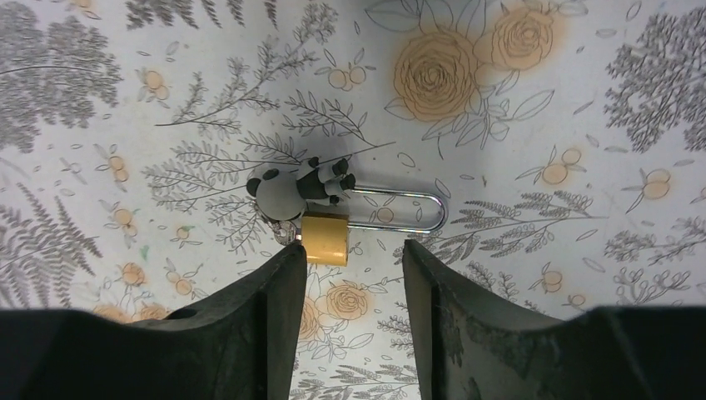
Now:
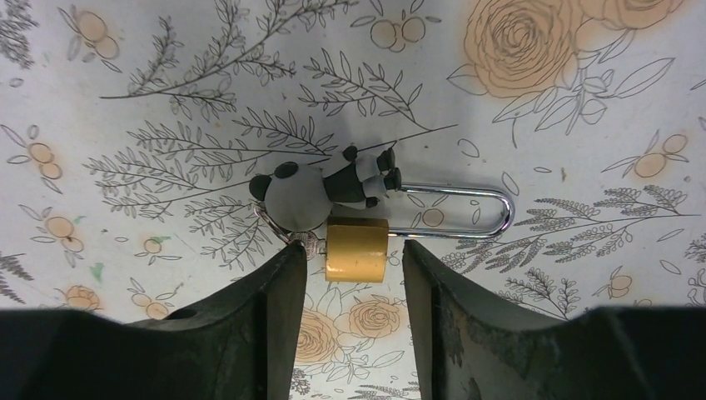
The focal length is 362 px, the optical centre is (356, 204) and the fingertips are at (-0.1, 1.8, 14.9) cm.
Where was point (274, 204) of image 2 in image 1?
[262, 199]
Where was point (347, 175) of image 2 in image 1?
[312, 178]
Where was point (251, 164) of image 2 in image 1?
[250, 171]
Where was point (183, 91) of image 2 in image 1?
[207, 120]
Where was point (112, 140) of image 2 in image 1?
[161, 154]
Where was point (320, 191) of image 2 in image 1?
[294, 190]
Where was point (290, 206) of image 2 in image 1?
[273, 200]
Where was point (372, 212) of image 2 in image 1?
[337, 209]
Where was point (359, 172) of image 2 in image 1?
[320, 175]
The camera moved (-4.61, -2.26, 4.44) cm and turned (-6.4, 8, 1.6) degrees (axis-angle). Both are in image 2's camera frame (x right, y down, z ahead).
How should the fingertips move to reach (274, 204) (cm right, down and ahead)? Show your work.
Same point in image 1: (262, 199)
Lens distortion: small
Corrected for the turn = (262, 199) rotated by (6.4, -8, -1.6) degrees = (204, 161)
Shift in x = 204 - 274 = -70 px
Pixels from centre = 204 - 356 = -152 px
Depth = (focal length * move right - pixels from centre * move ahead) / shift = (362 * (-4.61) - (-152) * 4.44) / (-70) = (-1668.82 - (-674.88)) / (-70) = -993.94 / (-70) = 14.2 cm
Right of the camera = (x - centre x) * depth / focal length = (274 - 356) * 14.2 / 362 = -3.2 cm
Down from the camera = (y - centre y) * depth / focal length = (204 - 204) * 14.2 / 362 = 0.0 cm
Offset = (right, down, depth) - fingertips = (-3.2, 0.0, 14.2) - (-0.1, 1.8, 14.9) = (-3.1, -1.8, -0.7) cm
Between the fingers? maybe
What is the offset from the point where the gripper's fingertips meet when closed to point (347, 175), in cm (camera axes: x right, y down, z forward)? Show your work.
Same point in image 1: (312, 178)
Lens distortion: small
Corrected for the turn = (312, 178) rotated by (6.4, -8, -1.6) degrees = (257, 138)
Shift in x = 257 - 347 = -90 px
Pixels from centre = 257 - 356 = -99 px
Depth = (focal length * move right - pixels from centre * move ahead) / shift = (362 * (-4.61) - (-99) * 4.44) / (-90) = (-1668.82 - (-439.56)) / (-90) = -1229.26 / (-90) = 13.7 cm
Right of the camera = (x - centre x) * depth / focal length = (347 - 356) * 13.7 / 362 = -0.3 cm
Down from the camera = (y - centre y) * depth / focal length = (175 - 204) * 13.7 / 362 = -1.1 cm
Offset = (right, down, depth) - fingertips = (-0.3, -1.1, 13.7) - (-0.1, 1.8, 14.9) = (-0.2, -2.9, -1.2) cm
Between the fingers? no
